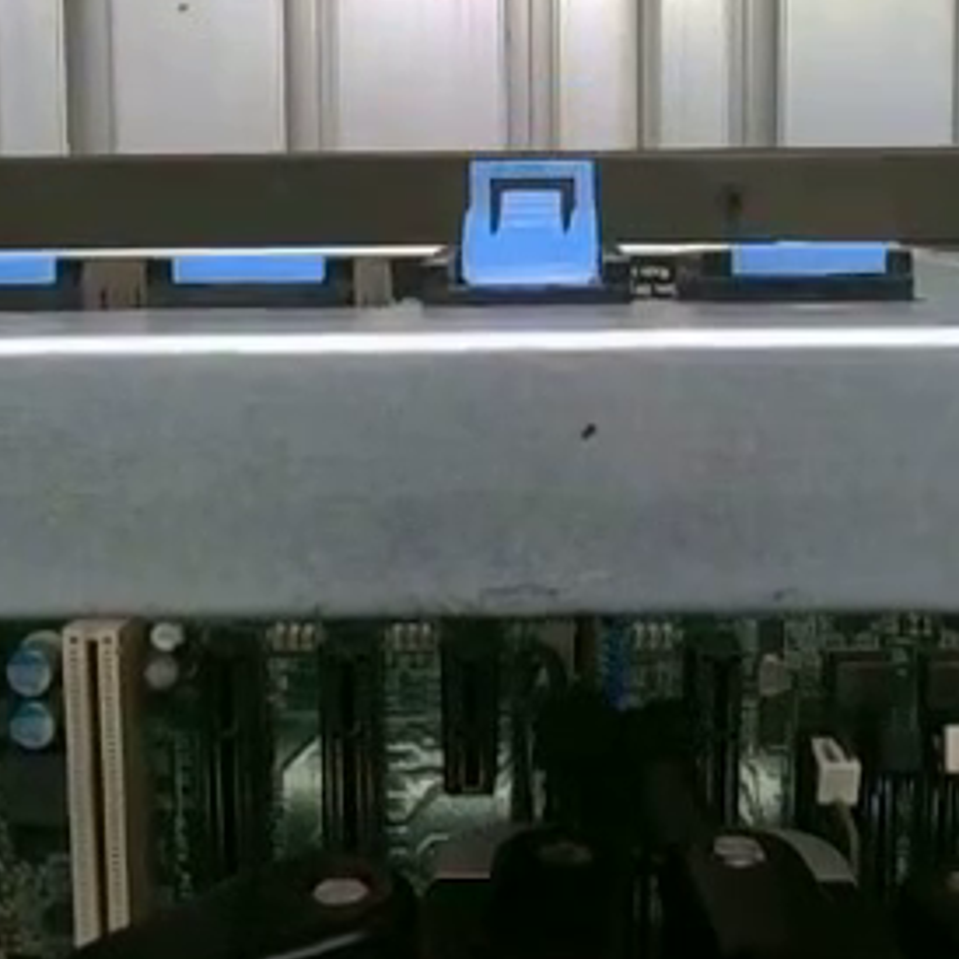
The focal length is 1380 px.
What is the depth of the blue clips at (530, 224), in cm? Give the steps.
Real size ≈ 1.1 cm
Edges: (463, 224), (596, 224)
Size in the image = 596 - 463 = 133 px
Distance = focal length * real size / size in the image = 1380 * 1.1 / 133 = 11.4 cm
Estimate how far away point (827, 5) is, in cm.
24.5
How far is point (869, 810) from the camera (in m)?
0.232
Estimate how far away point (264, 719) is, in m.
0.238
